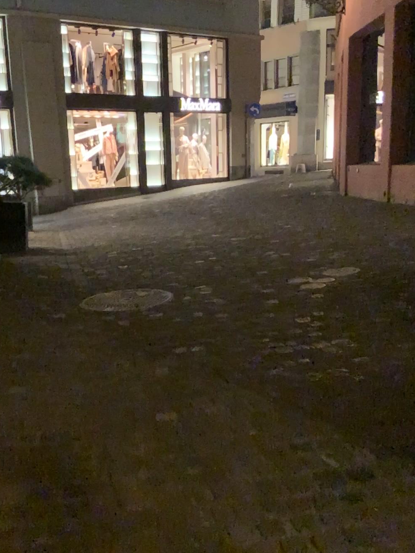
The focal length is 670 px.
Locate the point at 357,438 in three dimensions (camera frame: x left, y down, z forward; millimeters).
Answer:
(-593, 639, 2625)

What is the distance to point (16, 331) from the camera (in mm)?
4053

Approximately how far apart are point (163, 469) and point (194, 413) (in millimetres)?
467

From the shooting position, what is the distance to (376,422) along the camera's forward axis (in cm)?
274

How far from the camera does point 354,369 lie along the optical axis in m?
3.25

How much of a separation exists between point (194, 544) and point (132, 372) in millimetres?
1428

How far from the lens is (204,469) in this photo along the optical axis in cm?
245

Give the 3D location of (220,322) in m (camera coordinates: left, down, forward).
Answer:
(-0.08, 0.29, 4.13)

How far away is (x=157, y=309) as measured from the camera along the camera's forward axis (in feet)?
14.8

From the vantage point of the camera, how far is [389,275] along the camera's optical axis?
16.1 feet

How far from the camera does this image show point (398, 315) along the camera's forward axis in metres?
3.98

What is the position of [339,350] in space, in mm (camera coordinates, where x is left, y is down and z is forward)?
(-689, 390, 3509)

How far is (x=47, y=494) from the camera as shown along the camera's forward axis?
7.44 ft

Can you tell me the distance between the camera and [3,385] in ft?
10.5
